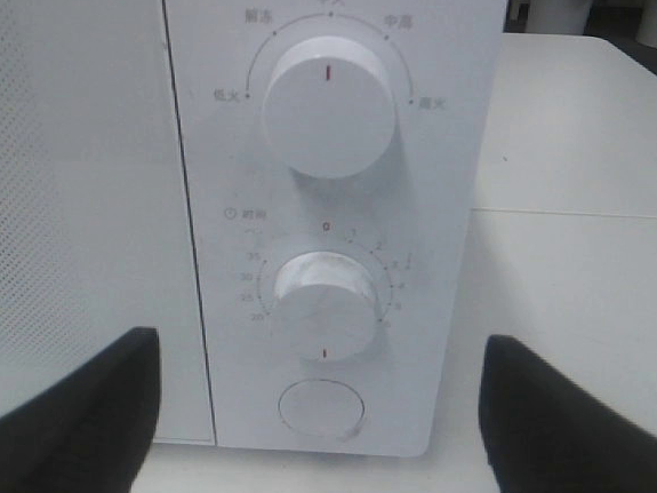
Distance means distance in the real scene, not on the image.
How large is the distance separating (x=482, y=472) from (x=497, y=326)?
0.350 ft

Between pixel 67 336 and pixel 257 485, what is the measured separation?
0.107 metres

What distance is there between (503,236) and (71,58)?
35.2 centimetres

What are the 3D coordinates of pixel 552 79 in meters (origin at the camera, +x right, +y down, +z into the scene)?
(0.304, -0.227, 0.772)

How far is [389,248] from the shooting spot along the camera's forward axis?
0.653 feet

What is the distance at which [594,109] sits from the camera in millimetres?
681

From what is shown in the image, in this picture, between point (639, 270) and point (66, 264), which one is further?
point (639, 270)

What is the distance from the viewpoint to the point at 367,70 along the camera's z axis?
15.0 centimetres

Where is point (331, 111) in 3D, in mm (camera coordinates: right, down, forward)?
(1, -37, 156)

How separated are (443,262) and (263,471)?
13.9 centimetres

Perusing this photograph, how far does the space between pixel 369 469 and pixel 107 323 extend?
137 millimetres

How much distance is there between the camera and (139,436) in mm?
108

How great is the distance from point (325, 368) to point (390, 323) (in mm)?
35

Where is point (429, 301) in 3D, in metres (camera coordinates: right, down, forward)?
(0.037, 0.020, 0.211)

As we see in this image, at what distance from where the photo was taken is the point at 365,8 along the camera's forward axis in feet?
0.513

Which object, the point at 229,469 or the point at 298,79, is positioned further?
the point at 229,469

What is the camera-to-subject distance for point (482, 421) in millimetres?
122

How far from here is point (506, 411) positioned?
10.9 centimetres

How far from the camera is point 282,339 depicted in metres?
0.201

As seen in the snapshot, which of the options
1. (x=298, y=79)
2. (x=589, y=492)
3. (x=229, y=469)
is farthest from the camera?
(x=229, y=469)

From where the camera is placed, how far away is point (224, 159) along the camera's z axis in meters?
0.184

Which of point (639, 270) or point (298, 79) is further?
point (639, 270)

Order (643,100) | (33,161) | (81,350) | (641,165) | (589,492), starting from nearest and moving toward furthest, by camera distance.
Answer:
(589,492)
(33,161)
(81,350)
(641,165)
(643,100)
